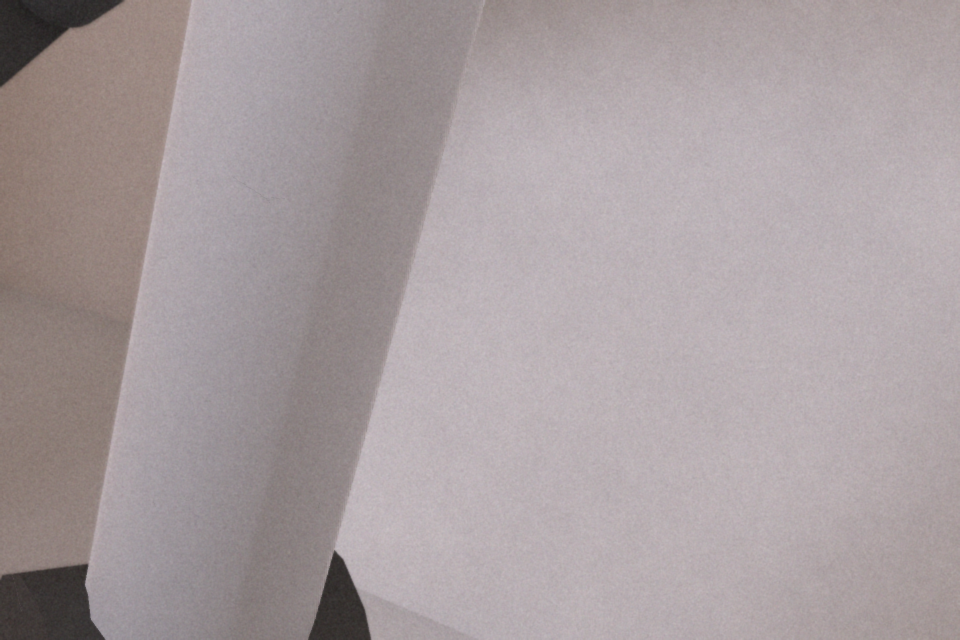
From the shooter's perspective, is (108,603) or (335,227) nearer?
(335,227)

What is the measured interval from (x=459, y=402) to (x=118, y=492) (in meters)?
0.337

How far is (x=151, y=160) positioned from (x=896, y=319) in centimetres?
324.8

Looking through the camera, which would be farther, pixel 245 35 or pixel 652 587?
pixel 652 587

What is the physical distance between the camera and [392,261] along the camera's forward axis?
47.5 cm

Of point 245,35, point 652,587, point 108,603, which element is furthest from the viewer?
point 652,587

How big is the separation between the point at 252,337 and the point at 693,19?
31.6 centimetres

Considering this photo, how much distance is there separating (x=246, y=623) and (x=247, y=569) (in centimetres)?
1.9

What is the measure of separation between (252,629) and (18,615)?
6.8 centimetres

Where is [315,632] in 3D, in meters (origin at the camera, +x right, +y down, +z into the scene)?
(-0.040, 0.076, 0.565)

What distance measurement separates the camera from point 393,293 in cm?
48.4

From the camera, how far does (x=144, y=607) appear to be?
529 millimetres

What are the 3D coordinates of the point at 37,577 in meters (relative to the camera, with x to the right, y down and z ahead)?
(-0.106, 0.062, 0.560)

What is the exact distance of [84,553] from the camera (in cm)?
310.6

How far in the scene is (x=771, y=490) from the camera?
30.28 inches

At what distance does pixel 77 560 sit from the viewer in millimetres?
3084

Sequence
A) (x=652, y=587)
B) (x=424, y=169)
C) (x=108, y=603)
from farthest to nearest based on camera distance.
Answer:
(x=652, y=587), (x=108, y=603), (x=424, y=169)

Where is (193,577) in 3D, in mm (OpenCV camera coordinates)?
(-64, 57, 518)

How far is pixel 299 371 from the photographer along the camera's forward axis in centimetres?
48.0

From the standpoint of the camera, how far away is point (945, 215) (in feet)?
2.320

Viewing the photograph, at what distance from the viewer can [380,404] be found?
87.5 centimetres

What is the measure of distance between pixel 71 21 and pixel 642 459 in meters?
0.242
